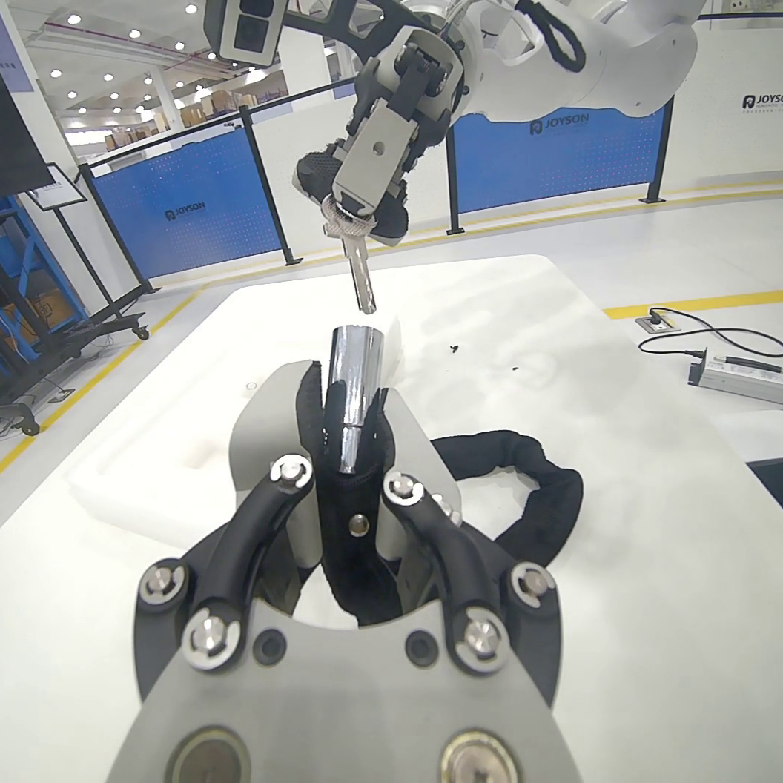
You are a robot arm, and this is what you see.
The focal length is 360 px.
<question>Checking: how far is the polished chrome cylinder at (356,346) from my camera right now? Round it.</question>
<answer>12 cm</answer>
